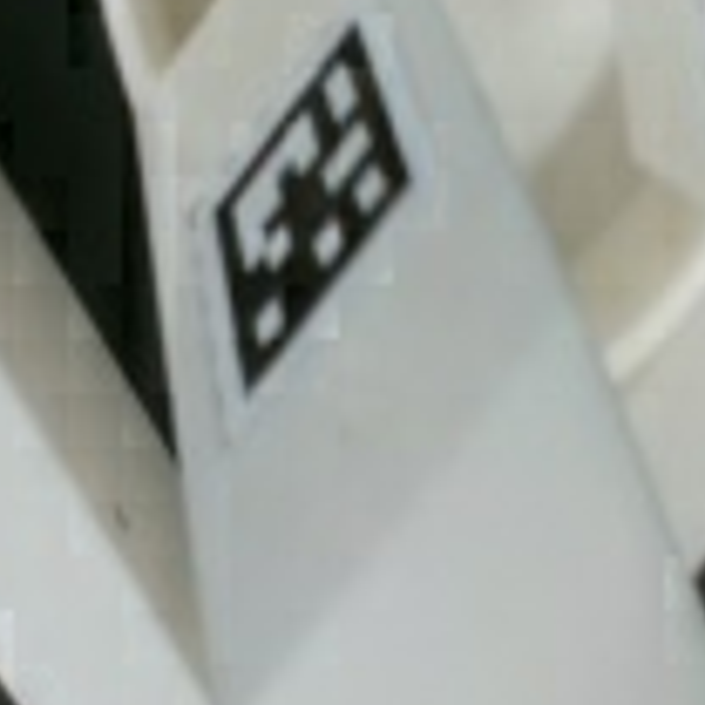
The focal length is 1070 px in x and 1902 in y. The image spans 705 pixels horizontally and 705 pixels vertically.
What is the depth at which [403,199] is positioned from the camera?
3.84 inches

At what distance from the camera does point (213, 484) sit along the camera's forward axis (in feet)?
0.32

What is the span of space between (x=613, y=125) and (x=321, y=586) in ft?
0.31

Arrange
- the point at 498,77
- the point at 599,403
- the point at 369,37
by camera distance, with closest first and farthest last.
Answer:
1. the point at 599,403
2. the point at 369,37
3. the point at 498,77

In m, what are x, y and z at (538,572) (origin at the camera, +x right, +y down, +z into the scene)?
(0.015, 0.010, 0.085)

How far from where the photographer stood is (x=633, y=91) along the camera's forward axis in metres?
0.14

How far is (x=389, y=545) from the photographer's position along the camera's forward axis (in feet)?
0.27

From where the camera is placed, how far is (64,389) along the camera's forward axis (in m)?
0.16

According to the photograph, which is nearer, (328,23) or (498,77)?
(328,23)

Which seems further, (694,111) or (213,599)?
(694,111)

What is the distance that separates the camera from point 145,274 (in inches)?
6.94

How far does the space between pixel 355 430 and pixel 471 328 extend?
0.01m

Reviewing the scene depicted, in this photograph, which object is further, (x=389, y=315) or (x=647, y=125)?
(x=647, y=125)

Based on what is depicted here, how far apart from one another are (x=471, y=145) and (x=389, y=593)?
25 millimetres

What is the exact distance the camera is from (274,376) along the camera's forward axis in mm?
99

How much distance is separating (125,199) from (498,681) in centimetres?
10.3

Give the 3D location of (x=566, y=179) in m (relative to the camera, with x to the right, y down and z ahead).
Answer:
(0.033, -0.015, 0.166)

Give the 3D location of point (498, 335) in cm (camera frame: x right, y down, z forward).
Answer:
(1.1, -0.1, 8.3)

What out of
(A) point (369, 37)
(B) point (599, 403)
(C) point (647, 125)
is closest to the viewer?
(B) point (599, 403)

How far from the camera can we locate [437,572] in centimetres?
8.4

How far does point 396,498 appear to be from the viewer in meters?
0.08
